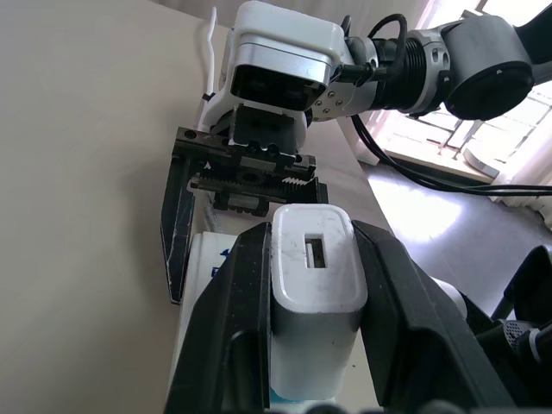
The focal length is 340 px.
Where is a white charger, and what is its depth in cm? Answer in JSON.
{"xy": [319, 282], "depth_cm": 7.7}
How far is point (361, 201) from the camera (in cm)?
31.3
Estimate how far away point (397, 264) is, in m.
0.071
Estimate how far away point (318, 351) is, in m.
0.080
